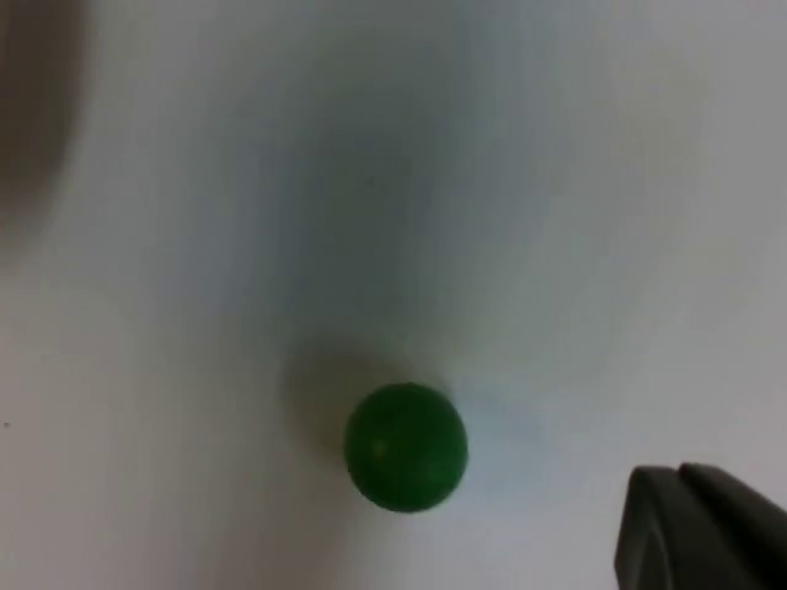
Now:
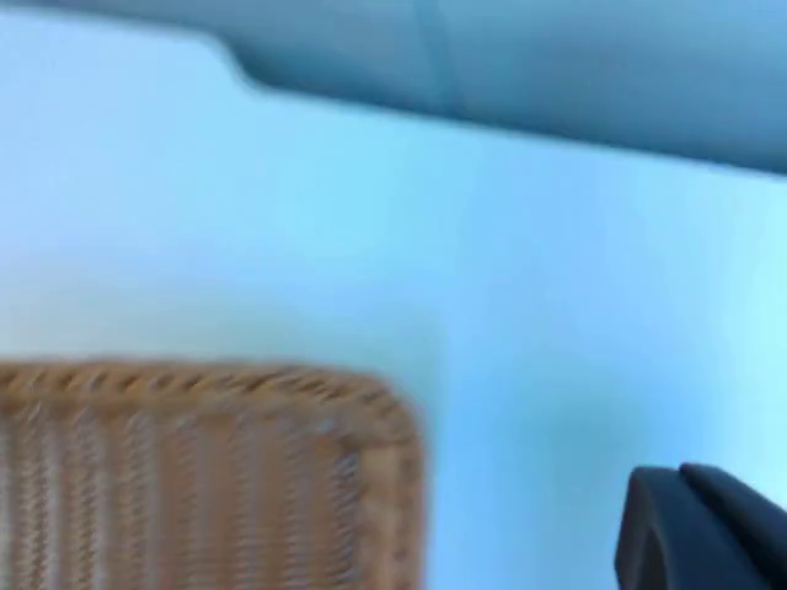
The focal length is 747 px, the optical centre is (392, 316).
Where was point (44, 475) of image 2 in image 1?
out of view
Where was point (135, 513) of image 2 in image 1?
out of view
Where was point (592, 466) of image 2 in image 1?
out of view
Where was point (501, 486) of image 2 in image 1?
out of view
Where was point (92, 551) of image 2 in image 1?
out of view
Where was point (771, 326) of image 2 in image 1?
out of view
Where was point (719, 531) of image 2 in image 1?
on the gripper
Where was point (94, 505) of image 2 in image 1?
out of view
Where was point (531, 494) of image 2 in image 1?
out of view
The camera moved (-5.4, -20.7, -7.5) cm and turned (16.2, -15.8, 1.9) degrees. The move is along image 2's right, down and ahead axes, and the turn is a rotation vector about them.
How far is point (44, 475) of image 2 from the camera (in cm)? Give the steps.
Same point in image 1: out of view, so can't triangulate
Estimated depth ≈ 47.1 cm
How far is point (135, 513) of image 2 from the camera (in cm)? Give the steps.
Same point in image 1: out of view, so can't triangulate
Estimated depth ≈ 44.8 cm
